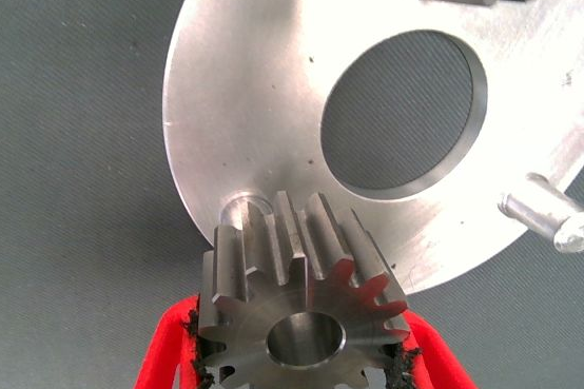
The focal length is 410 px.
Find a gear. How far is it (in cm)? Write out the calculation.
Position in the image: (304, 300)
Edge pixels: (199, 311), (398, 284)
Size in pixels = sqrt((398 - 199)^2 + (311 - 284)^2) = 201 px
Physical size ≈ 3.9 cm
Distance = focal length * physical size / size in pixels = 410 * 3.9 / 201 = 8.0 cm
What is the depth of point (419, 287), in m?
0.15
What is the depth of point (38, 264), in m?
0.13
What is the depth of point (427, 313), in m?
0.17
